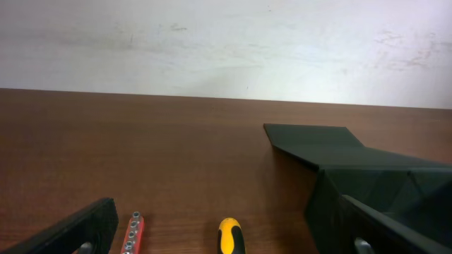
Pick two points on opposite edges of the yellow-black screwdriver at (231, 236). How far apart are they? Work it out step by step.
Real size ~ 2.6 cm
Edges: (218, 236), (242, 236)
Apparent size = 242 - 218 = 24 px
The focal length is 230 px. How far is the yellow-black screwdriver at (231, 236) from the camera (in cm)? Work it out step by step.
Distance from the camera = focal length * real size / apparent size = 230 * 2.6 / 24 = 24.9 cm
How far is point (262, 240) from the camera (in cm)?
27.4
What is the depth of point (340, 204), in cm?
9.2
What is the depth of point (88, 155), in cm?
37.6
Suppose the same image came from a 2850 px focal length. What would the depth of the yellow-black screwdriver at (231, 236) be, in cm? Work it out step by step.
Distance from the camera = focal length * real size / apparent size = 2850 * 2.6 / 24 = 308.8 cm
